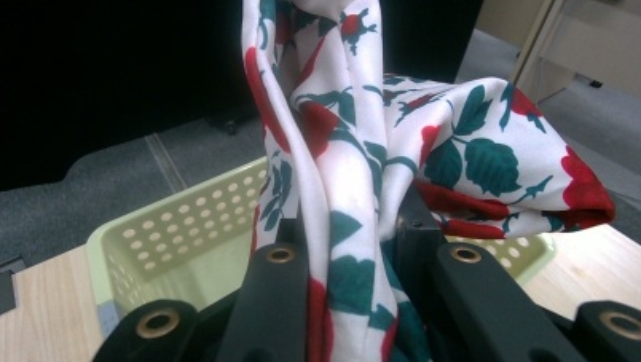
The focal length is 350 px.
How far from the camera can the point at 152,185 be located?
4.143 ft

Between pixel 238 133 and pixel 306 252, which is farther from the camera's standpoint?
pixel 238 133

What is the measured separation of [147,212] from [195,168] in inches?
44.10

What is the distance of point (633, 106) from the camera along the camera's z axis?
5.873 ft

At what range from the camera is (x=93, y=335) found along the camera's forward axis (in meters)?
0.29

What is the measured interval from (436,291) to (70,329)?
1.097 feet

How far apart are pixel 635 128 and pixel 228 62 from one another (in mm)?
1901

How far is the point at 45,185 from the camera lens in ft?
4.06

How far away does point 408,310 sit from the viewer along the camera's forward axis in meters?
0.07

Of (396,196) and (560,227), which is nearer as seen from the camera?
(396,196)

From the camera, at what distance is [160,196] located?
1.23 meters

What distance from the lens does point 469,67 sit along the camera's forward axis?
2052 mm

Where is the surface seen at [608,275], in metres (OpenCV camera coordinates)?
(0.278, 0.091, 0.334)

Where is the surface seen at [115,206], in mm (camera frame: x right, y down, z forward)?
(-709, 88, 1193)

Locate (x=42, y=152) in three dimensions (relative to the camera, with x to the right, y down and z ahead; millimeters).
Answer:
(-855, -88, 1054)

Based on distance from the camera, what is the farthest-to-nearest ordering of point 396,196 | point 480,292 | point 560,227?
1. point 560,227
2. point 396,196
3. point 480,292

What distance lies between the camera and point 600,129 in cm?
164.6

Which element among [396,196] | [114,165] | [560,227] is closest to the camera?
[396,196]

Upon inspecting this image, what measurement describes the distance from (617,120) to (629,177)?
450mm

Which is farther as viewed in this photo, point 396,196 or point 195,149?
point 195,149

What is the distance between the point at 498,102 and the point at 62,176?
1.34 m

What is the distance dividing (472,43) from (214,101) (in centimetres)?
182.6

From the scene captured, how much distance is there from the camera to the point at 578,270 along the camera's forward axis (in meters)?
0.34
